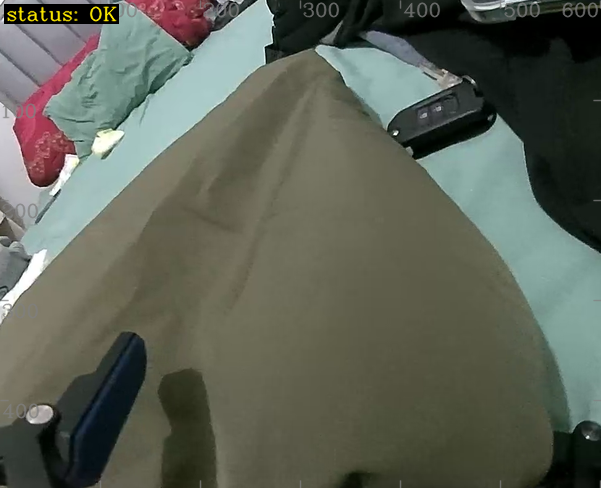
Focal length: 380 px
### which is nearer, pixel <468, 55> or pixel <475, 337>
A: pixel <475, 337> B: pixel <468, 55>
A

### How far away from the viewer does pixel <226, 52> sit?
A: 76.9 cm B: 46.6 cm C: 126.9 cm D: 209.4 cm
A

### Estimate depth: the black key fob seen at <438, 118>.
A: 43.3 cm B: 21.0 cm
B

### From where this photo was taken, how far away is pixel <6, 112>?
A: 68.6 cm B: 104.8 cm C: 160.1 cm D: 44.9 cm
C

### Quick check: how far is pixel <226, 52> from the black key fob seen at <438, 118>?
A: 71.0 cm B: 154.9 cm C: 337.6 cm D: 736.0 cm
A

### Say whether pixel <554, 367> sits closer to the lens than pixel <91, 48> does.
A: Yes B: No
A

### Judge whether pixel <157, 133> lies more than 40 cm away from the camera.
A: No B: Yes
B

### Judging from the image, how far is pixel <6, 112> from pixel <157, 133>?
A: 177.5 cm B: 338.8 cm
A

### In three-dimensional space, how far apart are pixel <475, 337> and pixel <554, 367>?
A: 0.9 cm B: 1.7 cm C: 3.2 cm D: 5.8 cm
D

